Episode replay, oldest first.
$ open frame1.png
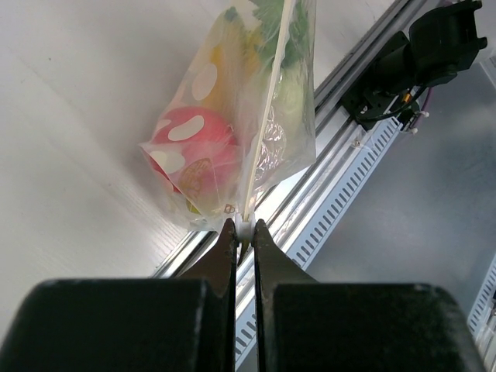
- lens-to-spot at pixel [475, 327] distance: 56 cm
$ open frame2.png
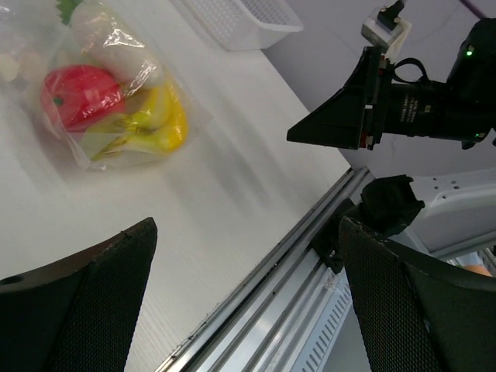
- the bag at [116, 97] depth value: 31 cm
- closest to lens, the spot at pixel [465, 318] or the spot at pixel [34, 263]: the spot at pixel [465, 318]
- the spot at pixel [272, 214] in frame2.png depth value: 49 cm
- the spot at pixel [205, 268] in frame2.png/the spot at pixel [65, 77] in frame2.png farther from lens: the spot at pixel [205, 268] in frame2.png
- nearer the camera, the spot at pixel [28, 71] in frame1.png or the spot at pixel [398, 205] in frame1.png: the spot at pixel [28, 71] in frame1.png
